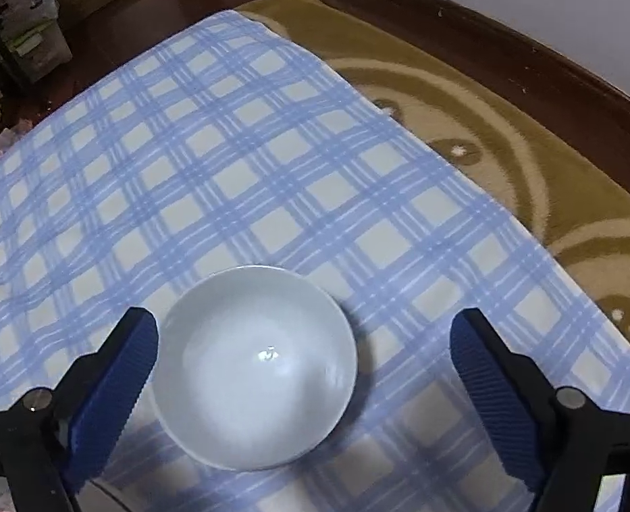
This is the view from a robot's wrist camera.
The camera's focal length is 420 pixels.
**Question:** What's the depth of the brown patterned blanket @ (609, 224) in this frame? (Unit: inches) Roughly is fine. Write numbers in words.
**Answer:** Eleven inches.

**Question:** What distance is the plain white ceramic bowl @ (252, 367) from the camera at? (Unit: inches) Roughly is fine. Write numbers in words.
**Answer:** Ten inches.

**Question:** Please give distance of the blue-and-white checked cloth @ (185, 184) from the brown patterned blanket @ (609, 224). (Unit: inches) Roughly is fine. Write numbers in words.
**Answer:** Fourteen inches.

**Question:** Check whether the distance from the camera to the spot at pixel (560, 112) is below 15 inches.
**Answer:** No.

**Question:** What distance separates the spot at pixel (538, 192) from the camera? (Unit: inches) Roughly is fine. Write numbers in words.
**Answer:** Twelve inches.

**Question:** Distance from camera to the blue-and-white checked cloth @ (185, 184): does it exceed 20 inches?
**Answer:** No.

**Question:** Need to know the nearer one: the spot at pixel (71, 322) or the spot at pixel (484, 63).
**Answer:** The spot at pixel (71, 322).

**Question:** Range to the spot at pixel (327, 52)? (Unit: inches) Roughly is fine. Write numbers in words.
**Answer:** Fifteen inches.

